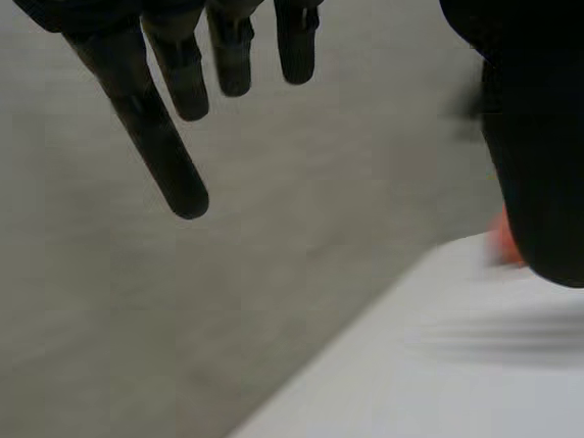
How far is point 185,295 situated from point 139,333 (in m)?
0.077

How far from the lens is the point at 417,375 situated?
1.497 ft

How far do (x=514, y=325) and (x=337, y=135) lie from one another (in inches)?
17.85

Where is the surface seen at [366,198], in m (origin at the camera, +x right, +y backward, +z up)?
(0.145, -0.782, 0.040)

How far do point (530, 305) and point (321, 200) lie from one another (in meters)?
0.375

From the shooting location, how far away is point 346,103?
30.62 inches

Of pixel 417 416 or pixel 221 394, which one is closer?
pixel 417 416

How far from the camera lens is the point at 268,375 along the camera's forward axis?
62.7 centimetres

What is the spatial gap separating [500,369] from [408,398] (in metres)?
0.101

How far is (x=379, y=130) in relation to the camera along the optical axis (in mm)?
819

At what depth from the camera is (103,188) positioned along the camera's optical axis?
520mm

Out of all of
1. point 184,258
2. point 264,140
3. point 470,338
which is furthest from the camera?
point 264,140

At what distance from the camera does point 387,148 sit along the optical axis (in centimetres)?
82.7

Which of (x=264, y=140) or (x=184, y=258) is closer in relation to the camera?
(x=184, y=258)

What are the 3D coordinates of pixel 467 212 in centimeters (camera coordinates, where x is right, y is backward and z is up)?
(42.6, -95.9, 1.5)

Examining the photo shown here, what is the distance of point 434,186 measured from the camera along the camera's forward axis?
35.36 inches

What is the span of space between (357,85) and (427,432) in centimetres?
63.7

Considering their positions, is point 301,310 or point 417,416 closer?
point 417,416

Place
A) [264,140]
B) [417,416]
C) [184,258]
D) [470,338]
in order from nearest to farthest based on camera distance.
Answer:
[417,416] < [470,338] < [184,258] < [264,140]

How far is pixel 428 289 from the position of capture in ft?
2.194

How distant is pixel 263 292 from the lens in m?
0.639

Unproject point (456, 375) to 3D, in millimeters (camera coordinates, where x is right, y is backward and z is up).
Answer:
(176, -415, -167)

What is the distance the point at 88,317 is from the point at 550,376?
19.92 inches
